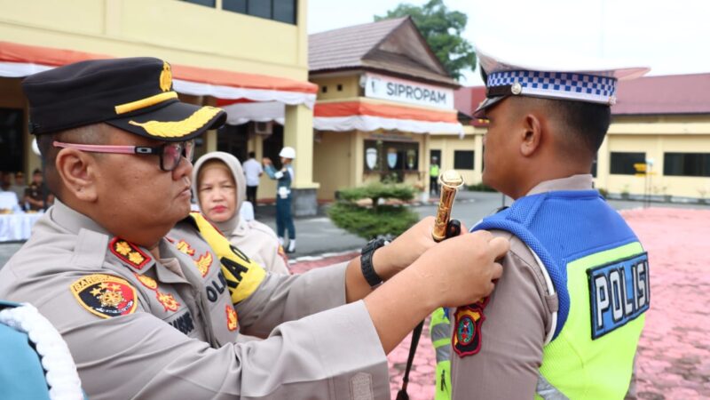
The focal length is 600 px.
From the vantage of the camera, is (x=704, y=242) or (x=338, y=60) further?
(x=338, y=60)

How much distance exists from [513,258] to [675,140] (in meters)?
28.0

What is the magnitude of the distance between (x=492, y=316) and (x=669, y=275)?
29.7 ft

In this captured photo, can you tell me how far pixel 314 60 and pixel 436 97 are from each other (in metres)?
4.32

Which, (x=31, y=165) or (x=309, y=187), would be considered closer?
(x=31, y=165)

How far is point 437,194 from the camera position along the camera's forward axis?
982 inches

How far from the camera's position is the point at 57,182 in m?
1.43

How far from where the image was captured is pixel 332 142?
62.1 ft

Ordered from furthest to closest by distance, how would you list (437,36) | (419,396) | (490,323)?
(437,36), (419,396), (490,323)

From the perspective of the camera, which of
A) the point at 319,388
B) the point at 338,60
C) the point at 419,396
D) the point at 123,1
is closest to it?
the point at 319,388

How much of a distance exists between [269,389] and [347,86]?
1703 cm

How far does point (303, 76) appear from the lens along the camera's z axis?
14.7 meters

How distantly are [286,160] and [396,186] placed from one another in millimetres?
2004

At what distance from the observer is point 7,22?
9.70 meters

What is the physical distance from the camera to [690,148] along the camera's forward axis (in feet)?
83.9

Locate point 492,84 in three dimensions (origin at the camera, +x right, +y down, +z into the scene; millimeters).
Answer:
(373, -312, 1623)

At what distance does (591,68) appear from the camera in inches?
57.7

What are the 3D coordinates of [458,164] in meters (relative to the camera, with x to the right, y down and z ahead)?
(5.36, -1.82, 30.98)

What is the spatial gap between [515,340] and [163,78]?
102cm

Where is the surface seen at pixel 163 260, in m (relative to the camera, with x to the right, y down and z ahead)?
(-0.50, 0.16, 1.56)

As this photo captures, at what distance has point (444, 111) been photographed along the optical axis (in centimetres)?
2041

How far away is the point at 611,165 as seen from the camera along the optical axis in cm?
2748

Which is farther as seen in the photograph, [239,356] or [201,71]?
[201,71]
